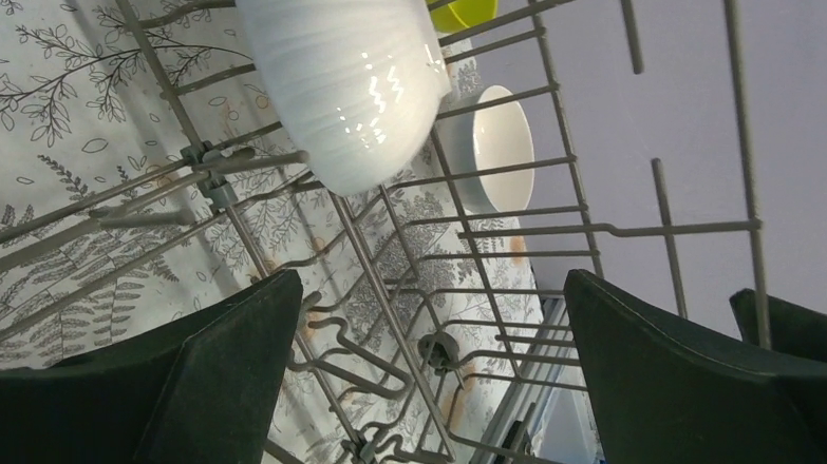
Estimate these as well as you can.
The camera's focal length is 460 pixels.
Measured at the fingertips, my distance to the bowl @ 335,16 is 99 mm.
